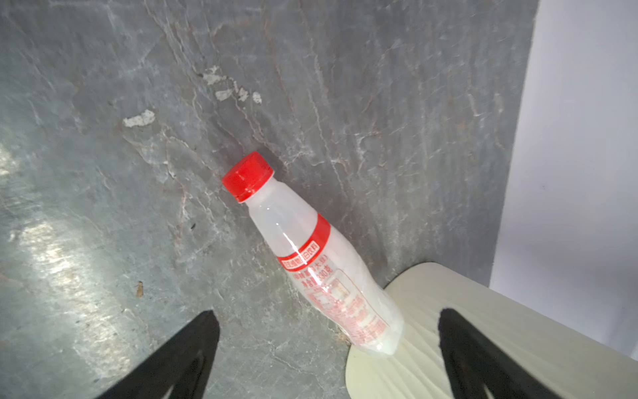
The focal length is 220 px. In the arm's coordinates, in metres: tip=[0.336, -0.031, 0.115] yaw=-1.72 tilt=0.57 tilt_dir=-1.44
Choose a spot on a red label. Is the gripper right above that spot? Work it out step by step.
Red label: at (295, 262)
Spot straight below the gripper: (251, 228)
Error right in the image: about 0.018 m
Error up in the image: about -0.011 m
Image right, in the arm's axes = (cos(yaw), sin(yaw)) = (cos(-1.72), sin(-1.72)) = (-0.149, -0.989)
Image up, in the arm's axes = (-sin(yaw), cos(yaw)) = (0.989, -0.149)
Move = error right * image right + error up * image up = 0.018 * (-0.149, -0.989) + (-0.011) * (0.989, -0.149) = (-0.014, -0.016) m
New position = tip + move = (0.336, -0.031) + (-0.014, -0.016) = (0.322, -0.047) m
Length of the move = sqrt((-0.014)^2 + (-0.016)^2) = 0.021 m
Lined up (within 0.02 m)? 0.021 >= 0.02, so no
